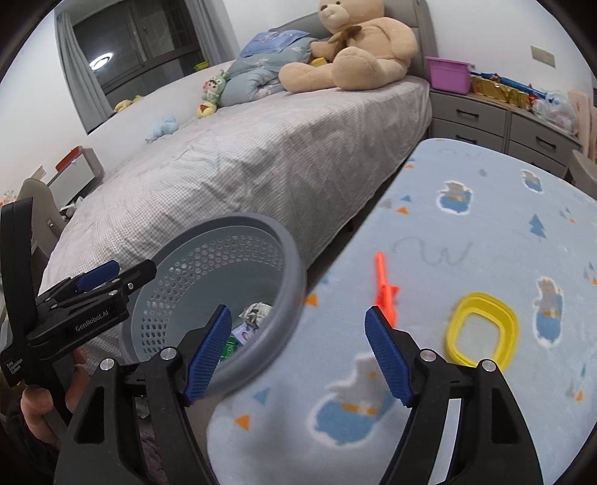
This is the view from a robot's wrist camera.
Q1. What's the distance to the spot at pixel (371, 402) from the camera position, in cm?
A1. 14.3 centimeters.

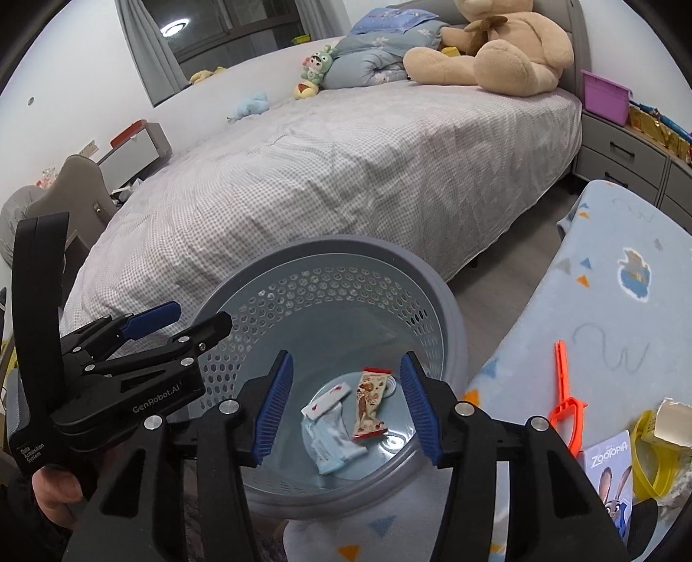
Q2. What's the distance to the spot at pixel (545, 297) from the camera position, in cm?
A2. 18.8 centimeters.

